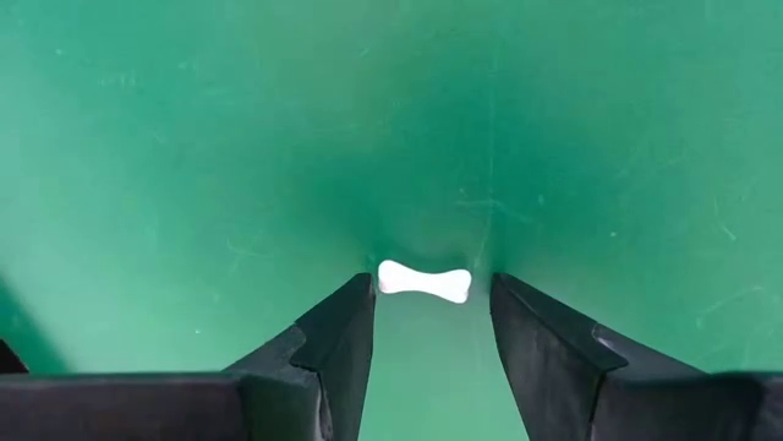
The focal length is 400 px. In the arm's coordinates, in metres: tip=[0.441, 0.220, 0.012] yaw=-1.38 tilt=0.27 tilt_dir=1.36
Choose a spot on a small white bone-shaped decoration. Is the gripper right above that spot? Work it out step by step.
Small white bone-shaped decoration: pixel (426, 282)
Where the gripper would land: (431, 294)
Offset right in the image ≈ -0.001 m
Offset up in the image ≈ 0.004 m
Image right, in the arm's axes = (cos(yaw), sin(yaw)) = (cos(-1.38), sin(-1.38)) = (0.190, -0.982)
Image up, in the arm's axes = (-sin(yaw), cos(yaw)) = (0.982, 0.190)
Move = offset right × image right + offset up × image up = -0.001 × (0.190, -0.982) + 0.004 × (0.982, 0.190) = (0.004, 0.002) m
Goal = tip + move = (0.441, 0.220) + (0.004, 0.002) = (0.445, 0.222) m
Length of the move = √(0.004² + 0.002²) = 0.004 m
Lined up (within 0.02 m)? 0.004 < 0.02, so yes
